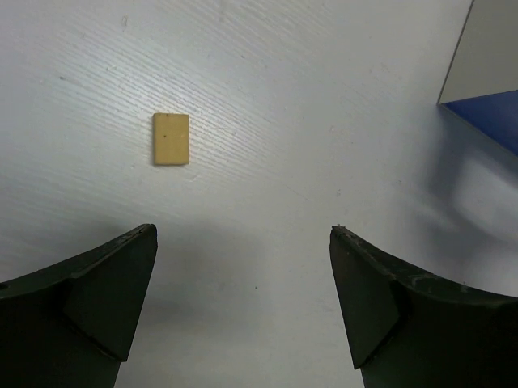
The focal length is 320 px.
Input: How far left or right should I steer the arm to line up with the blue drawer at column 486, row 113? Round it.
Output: Right 22cm
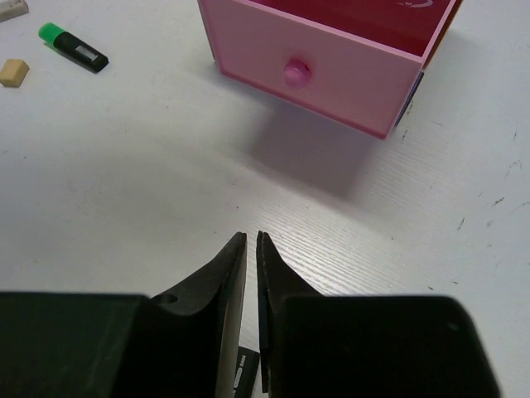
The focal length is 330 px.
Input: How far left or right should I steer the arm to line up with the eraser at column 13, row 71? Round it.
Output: Left 31cm
